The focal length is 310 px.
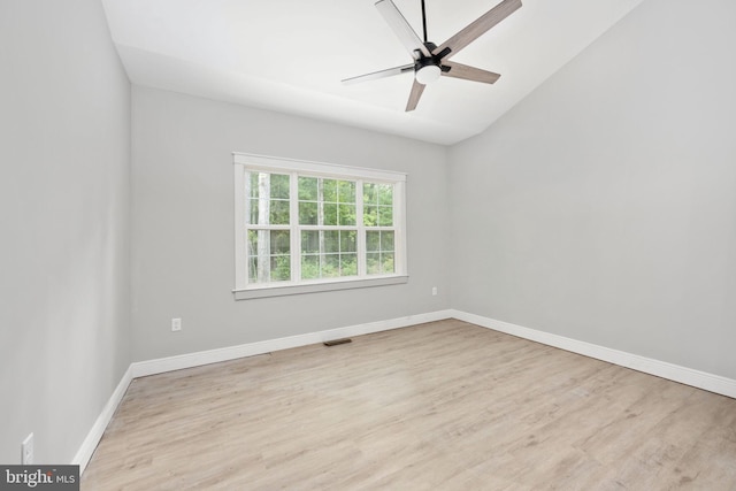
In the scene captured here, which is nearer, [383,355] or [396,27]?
[396,27]

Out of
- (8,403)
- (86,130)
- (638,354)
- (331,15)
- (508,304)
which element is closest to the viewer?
(8,403)

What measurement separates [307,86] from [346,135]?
94cm

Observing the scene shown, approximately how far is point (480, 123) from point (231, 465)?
14.7 ft

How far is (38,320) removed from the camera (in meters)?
1.27

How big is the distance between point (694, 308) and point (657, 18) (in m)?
2.59

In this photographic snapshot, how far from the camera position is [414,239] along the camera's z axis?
4633 mm

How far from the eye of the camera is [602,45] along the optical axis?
124 inches

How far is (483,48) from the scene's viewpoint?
118 inches

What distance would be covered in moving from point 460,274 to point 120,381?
13.8 feet

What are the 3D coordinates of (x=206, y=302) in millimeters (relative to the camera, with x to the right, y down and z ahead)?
(-1660, 591, 3168)

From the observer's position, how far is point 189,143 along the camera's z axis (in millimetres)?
3113

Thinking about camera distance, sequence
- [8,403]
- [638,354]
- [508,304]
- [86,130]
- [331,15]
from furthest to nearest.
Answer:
[508,304], [638,354], [331,15], [86,130], [8,403]

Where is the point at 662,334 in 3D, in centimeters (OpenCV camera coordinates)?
(267, 80, 279)

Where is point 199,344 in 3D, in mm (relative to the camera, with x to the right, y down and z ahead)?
(-1711, 1005, 3133)

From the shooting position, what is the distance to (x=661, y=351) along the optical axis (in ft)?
9.18

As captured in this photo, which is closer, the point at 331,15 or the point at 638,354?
the point at 331,15

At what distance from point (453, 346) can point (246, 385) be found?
7.44ft

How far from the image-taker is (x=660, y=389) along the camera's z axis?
2.56m

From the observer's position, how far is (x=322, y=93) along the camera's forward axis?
330cm

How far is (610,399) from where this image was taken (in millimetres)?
2400

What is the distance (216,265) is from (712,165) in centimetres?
454

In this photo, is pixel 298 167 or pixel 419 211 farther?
pixel 419 211
